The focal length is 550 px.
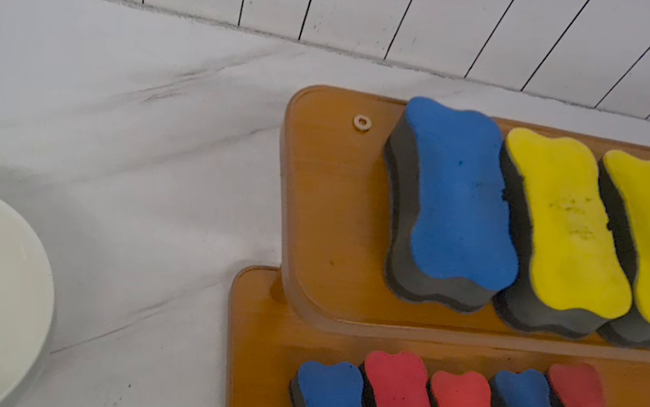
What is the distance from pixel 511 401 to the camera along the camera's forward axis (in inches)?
12.21

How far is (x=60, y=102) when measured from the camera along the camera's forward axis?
0.361 m

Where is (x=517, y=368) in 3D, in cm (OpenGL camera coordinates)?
(11.8, -9.8, -34.9)

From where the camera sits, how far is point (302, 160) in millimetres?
206

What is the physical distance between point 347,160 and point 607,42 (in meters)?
0.401

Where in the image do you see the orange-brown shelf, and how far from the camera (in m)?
(327,227), 0.194 m

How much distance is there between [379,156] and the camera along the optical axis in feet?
0.722

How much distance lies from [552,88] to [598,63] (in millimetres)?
38

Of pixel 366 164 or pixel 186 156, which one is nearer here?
pixel 366 164

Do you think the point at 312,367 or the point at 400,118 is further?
the point at 312,367

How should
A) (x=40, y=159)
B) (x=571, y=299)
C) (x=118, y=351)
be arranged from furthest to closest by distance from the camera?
(x=40, y=159), (x=118, y=351), (x=571, y=299)

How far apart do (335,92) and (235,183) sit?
0.159 m

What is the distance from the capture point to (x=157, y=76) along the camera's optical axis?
40.1 cm

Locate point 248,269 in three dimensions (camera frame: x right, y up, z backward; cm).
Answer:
(-4.7, -3.8, -33.0)

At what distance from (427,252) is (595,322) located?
2.50 inches

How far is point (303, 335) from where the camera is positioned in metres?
0.316

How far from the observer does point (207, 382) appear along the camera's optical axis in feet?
0.945

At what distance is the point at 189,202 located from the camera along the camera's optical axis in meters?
0.351

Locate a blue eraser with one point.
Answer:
[454, 202]
